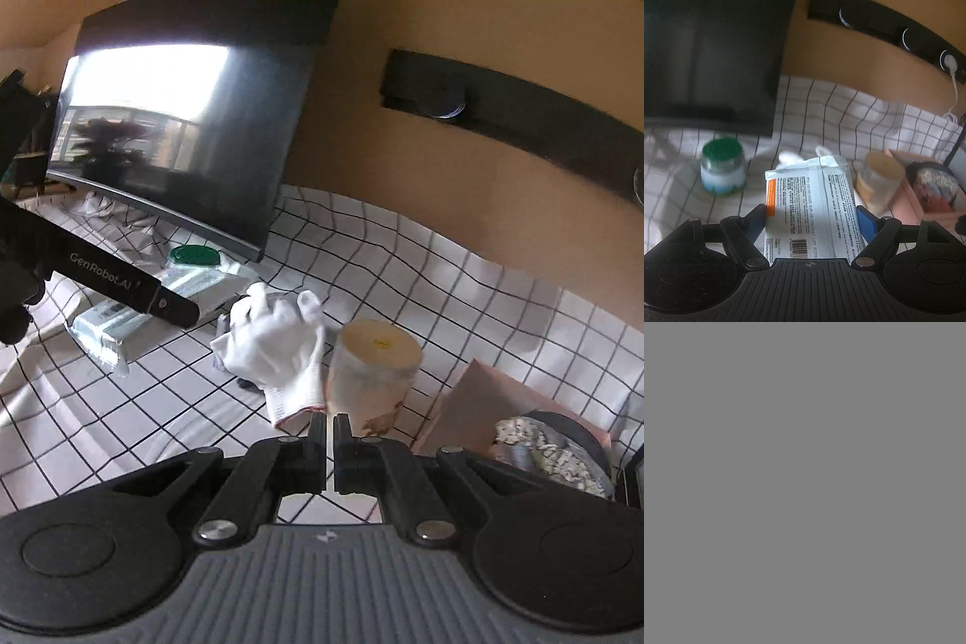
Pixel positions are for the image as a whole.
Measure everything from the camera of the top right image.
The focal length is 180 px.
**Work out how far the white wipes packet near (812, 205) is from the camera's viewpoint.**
14.2 cm

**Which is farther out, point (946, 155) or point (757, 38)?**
point (946, 155)

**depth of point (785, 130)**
39.7 cm

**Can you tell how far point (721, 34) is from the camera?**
21.1 cm

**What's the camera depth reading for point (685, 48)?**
21.1 cm

